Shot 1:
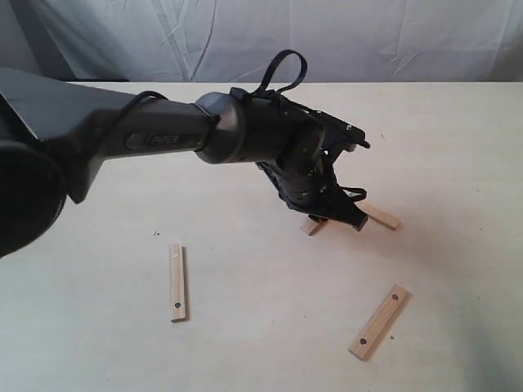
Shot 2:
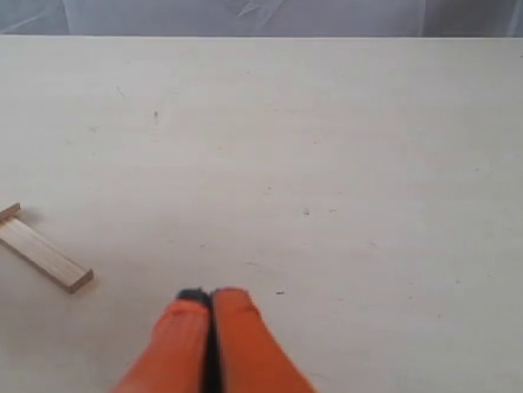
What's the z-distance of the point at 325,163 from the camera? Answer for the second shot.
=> 47.3 cm
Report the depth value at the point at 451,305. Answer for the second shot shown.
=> 35.7 cm
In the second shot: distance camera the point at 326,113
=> 53.8 cm
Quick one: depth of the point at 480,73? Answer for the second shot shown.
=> 61.0 cm
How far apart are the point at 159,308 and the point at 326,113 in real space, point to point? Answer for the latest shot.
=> 26.8 cm
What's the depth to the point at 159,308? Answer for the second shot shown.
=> 34.5 cm
